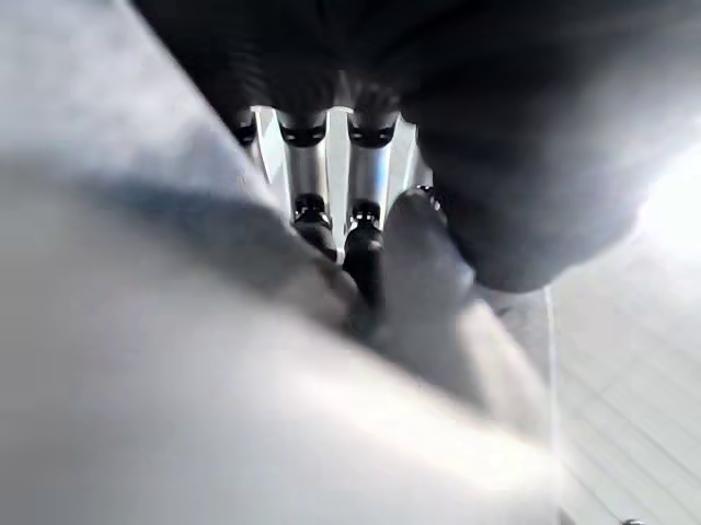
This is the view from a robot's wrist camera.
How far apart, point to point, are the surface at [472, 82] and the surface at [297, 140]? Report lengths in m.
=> approx 0.080 m
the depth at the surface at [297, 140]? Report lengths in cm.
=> About 11.8 cm.
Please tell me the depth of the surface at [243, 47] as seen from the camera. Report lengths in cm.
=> 6.9 cm, roughly.
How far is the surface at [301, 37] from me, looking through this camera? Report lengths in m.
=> 0.063 m or so.
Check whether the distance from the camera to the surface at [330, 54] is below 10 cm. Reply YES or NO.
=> YES
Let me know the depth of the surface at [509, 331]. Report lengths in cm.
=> That's 8.5 cm.
